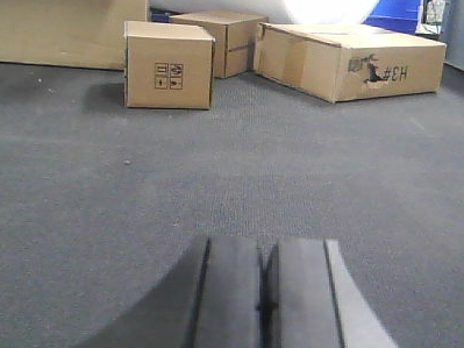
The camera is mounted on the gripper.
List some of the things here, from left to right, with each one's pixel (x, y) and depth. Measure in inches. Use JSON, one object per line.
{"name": "brown cardboard box", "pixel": [169, 65], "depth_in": 29.3}
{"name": "brown cardboard box", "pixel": [234, 33], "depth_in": 37.9}
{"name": "brown cardboard box", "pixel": [335, 63], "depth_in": 34.0}

